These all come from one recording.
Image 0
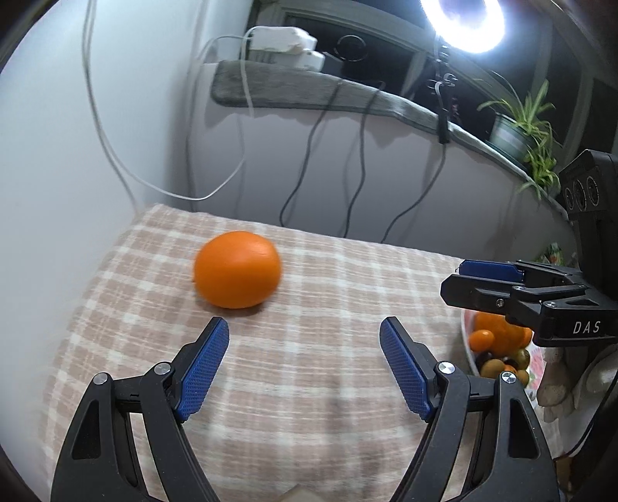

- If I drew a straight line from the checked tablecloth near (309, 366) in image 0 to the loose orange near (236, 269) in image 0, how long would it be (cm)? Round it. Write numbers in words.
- Ten centimetres.
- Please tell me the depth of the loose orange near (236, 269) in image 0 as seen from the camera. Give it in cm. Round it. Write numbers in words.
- Seventeen centimetres.
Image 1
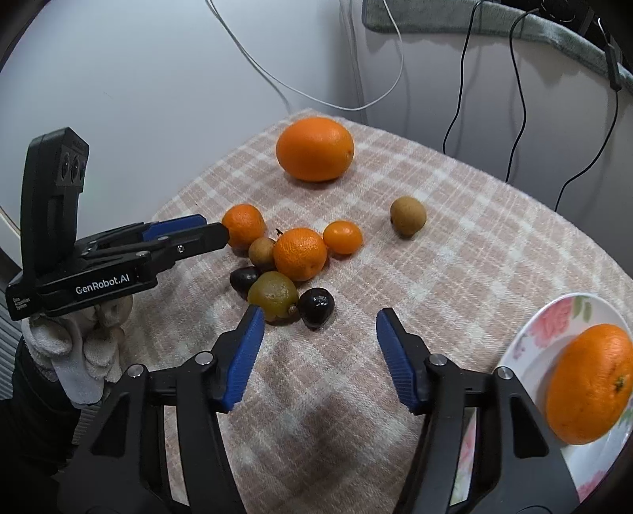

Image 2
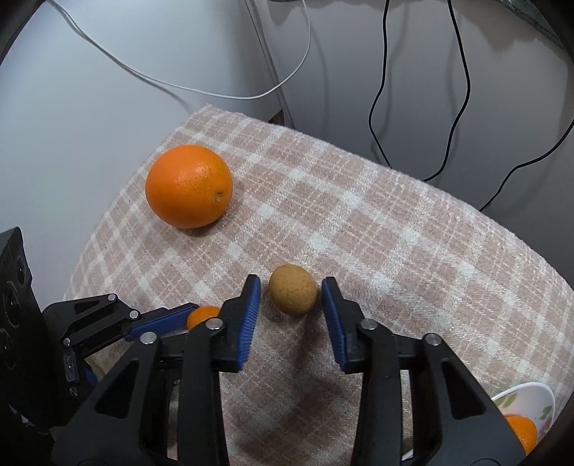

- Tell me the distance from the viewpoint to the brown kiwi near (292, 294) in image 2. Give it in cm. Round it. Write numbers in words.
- Eleven centimetres.
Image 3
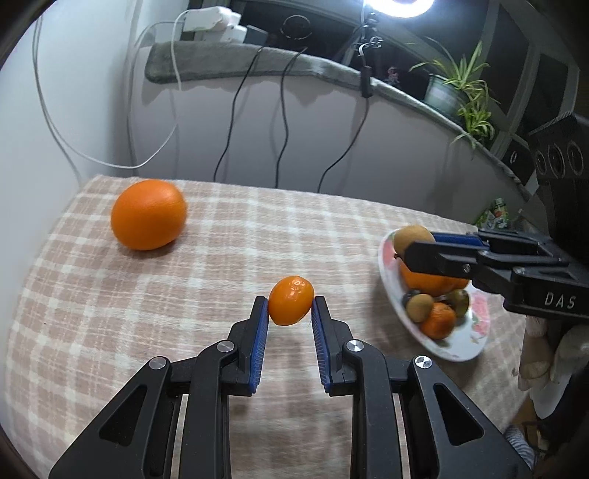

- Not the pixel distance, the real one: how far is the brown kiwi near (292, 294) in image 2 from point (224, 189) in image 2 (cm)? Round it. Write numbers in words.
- Nine centimetres.
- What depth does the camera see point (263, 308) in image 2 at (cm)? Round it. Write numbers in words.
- Thirteen centimetres.
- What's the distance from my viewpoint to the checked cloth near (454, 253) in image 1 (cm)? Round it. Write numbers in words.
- Sixteen centimetres.
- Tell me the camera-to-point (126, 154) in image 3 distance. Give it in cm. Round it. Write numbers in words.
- Thirty-six centimetres.
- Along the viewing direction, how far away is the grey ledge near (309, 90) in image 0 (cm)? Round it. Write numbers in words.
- Thirty-two centimetres.
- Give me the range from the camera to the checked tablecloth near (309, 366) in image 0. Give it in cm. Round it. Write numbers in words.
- Eighteen centimetres.
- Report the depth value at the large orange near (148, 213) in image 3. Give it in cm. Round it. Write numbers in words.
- Sixteen centimetres.
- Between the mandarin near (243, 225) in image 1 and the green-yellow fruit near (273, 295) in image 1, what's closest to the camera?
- The green-yellow fruit.
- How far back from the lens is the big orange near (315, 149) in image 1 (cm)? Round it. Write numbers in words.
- Twenty centimetres.
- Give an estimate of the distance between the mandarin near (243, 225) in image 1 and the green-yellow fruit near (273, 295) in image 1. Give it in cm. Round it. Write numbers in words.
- Seven centimetres.
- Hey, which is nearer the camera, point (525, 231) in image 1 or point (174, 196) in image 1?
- Point (525, 231) in image 1.
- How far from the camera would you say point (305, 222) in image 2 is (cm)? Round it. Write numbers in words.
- Fifteen centimetres.
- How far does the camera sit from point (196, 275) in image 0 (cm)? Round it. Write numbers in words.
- Seventeen centimetres.
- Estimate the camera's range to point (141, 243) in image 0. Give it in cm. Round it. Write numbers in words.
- Twenty-two centimetres.
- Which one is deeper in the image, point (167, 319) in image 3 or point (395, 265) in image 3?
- Point (395, 265) in image 3.
